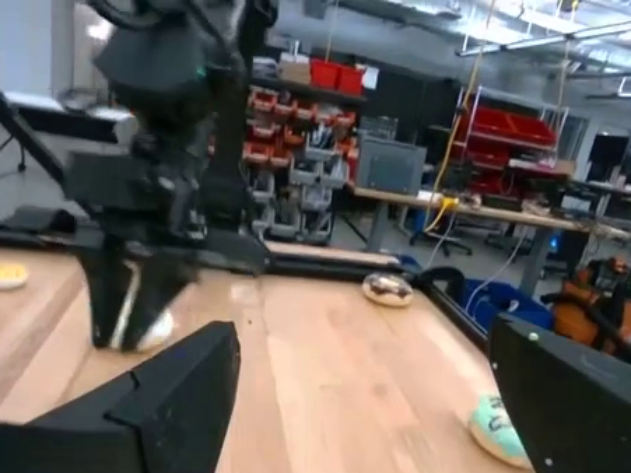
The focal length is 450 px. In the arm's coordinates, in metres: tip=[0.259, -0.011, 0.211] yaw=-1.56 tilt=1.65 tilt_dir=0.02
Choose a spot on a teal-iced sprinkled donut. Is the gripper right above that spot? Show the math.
Teal-iced sprinkled donut: at (493, 428)
Spot straight below the gripper: below the picture
Error right in the picture ≈ 0.179 m
Error up in the picture ≈ 0.250 m
Picture right, in the arm's axes = (cos(yaw), sin(yaw)) = (cos(-1.56), sin(-1.56)) = (0.011, -1.000)
Picture up, in the arm's axes = (-sin(yaw), cos(yaw)) = (1.000, 0.011)
Move = error right * picture right + error up * picture up = 0.179 * (0.011, -1.000) + 0.250 * (1.000, 0.011) = (0.252, -0.176) m
Target = tip + move = (0.259, -0.011) + (0.252, -0.176) = (0.511, -0.187) m
Distance to move = sqrt(0.252^2 + (-0.176)^2) = 0.307 m
Lined up (within 0.02 m)? 0.307 >= 0.02, so no
